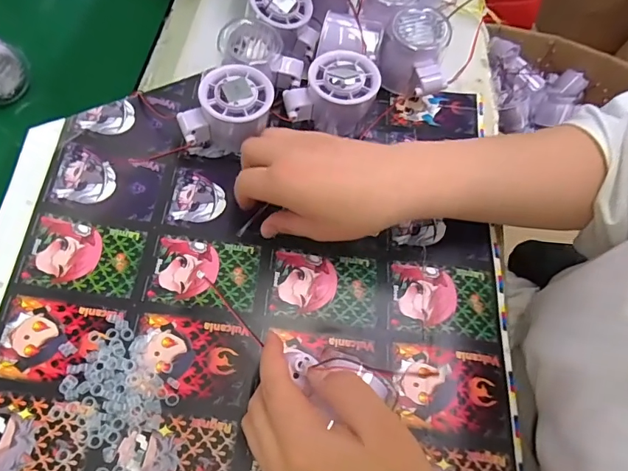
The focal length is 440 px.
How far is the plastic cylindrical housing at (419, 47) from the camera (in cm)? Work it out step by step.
Opposite edges: (413, 7), (413, 96)
Real size ≈ 8.3 cm
Size in pixels = 96 - 7 = 89 px
Depth = focal length * real size / size in pixels = 440 * 8.3 / 89 = 41.0 cm
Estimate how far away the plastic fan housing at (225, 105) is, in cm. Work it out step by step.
Opposite edges: (177, 115), (269, 115)
Real size ≈ 7.8 cm
Size in pixels = 269 - 177 = 92 px
Depth = focal length * real size / size in pixels = 440 * 7.8 / 92 = 37.3 cm
